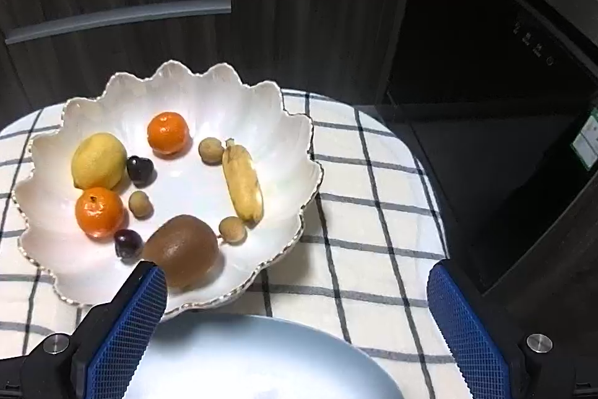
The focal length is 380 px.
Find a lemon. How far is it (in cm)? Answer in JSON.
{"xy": [99, 156], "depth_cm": 32.7}
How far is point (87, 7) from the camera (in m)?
0.727
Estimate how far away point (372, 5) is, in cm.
85.2
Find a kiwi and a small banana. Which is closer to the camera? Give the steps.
Kiwi: at (182, 246), depth: about 27.4 cm
Small banana: at (236, 162), depth: about 36.3 cm
Depths: 27.4 < 36.3
Answer: kiwi
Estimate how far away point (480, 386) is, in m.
0.069
